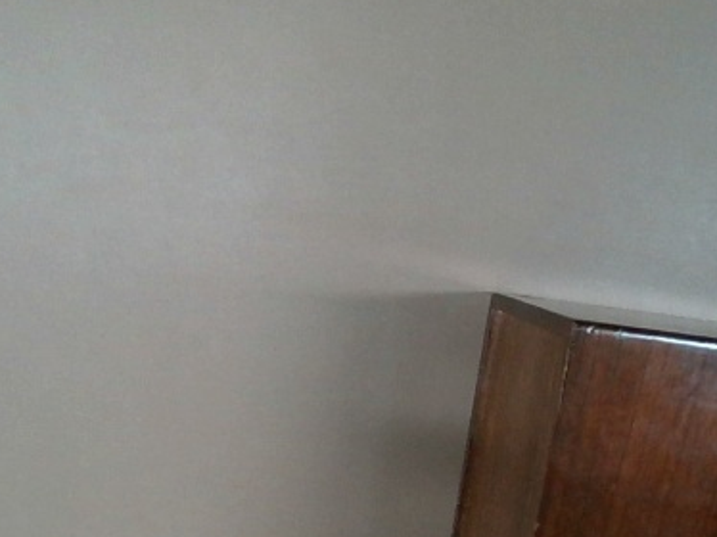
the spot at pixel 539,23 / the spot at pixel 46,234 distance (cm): 42.0
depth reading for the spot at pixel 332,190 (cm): 59.9
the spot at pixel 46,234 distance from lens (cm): 59.3
